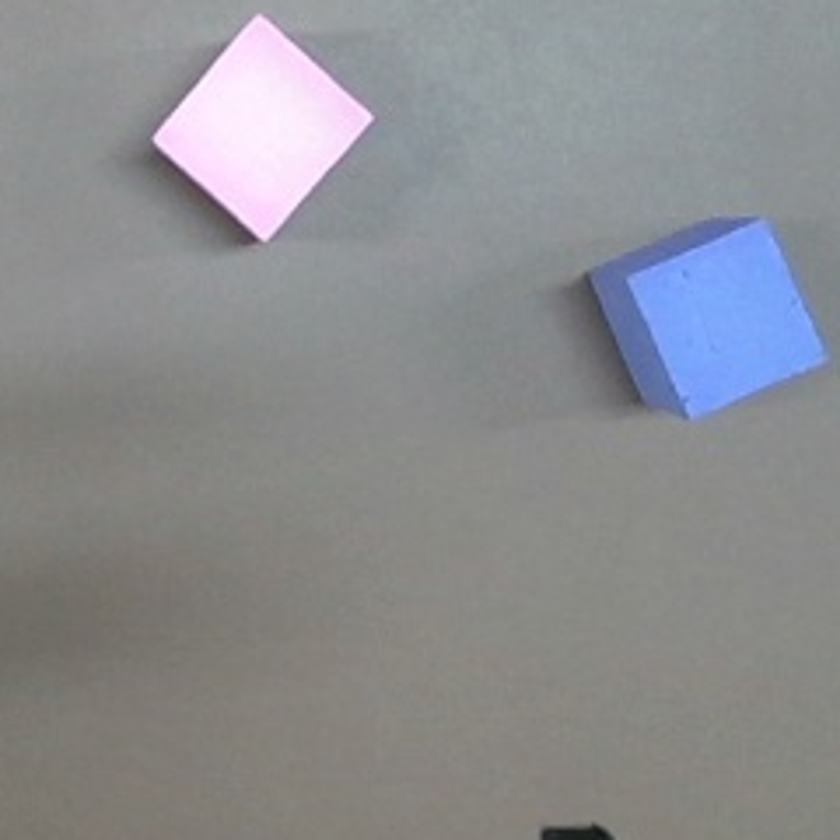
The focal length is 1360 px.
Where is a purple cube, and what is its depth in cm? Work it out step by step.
Position in the image: (705, 313)
Opposite edges: (674, 237), (743, 398)
Span in pixels = sqrt((743 - 674)^2 + (398 - 237)^2) = 175 px
True span: about 6.7 cm
Distance from the camera = focal length * true span / span in pixels = 1360 * 6.7 / 175 = 52.1 cm
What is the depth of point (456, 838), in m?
0.601
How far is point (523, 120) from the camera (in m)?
0.568
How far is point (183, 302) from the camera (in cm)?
57.6
